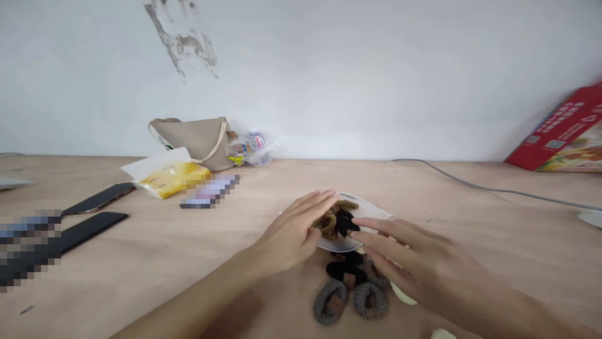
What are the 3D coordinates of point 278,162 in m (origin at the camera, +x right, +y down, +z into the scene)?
(-0.116, -0.036, 0.593)

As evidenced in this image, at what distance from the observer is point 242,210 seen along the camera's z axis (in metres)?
0.338

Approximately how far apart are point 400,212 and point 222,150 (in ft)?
1.842

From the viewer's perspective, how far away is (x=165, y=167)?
0.427m

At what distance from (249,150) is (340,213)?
1.475 ft

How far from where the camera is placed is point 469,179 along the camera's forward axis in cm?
46.0

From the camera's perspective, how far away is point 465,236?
252mm

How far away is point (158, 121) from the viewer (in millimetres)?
475

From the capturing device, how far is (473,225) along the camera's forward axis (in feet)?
0.908

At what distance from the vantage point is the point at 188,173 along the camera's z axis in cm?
43.3

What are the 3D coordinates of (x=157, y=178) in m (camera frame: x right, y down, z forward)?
(-0.401, 0.032, 0.396)

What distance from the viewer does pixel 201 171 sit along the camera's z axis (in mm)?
472

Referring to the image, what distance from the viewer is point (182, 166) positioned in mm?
446

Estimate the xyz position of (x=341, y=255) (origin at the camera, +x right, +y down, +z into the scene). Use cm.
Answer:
(5.0, 17.2, 22.4)

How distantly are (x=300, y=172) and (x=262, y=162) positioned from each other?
0.595ft

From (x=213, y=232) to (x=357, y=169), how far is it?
437 mm
